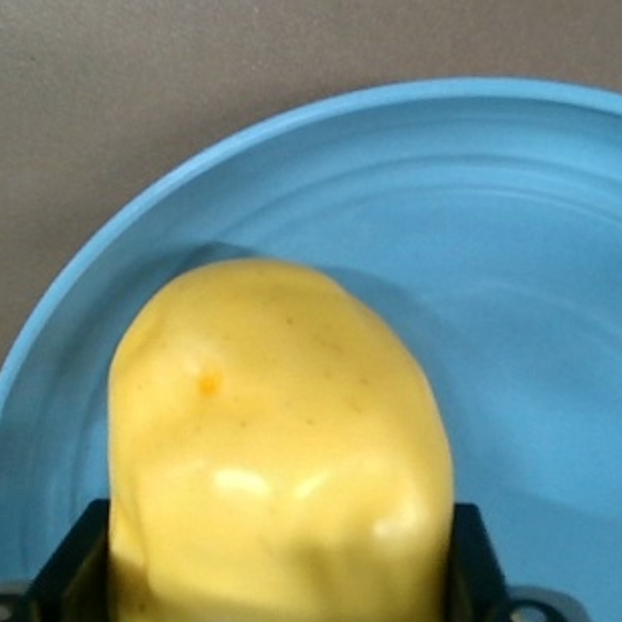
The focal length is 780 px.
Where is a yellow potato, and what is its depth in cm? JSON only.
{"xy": [283, 463], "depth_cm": 12.2}
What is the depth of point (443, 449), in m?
0.138
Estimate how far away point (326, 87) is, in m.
0.160
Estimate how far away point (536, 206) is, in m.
0.156
